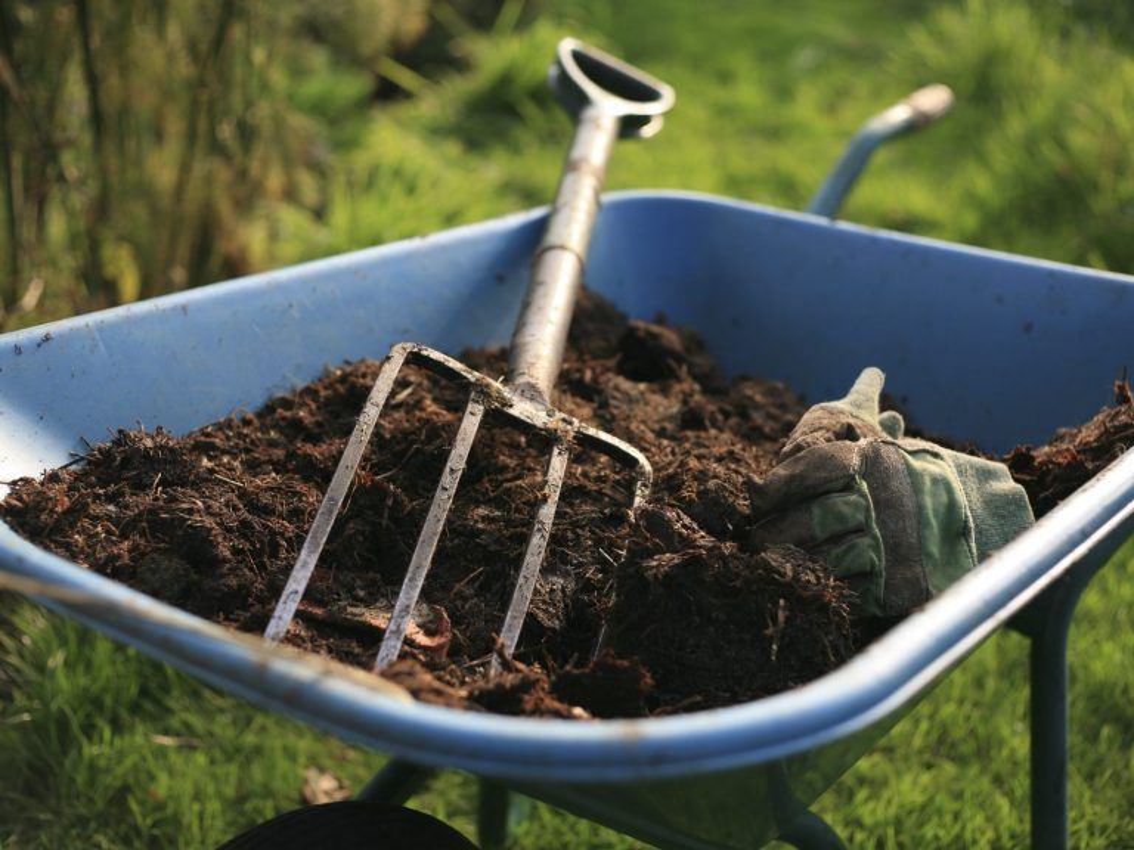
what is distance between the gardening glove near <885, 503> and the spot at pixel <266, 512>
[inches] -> approximately 20 in
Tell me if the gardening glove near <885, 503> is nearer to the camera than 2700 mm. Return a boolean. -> true
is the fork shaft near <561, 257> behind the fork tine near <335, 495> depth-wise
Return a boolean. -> true
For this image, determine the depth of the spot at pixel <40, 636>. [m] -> approximately 2.20 m
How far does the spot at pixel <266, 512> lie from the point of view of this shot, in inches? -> approximately 63 in
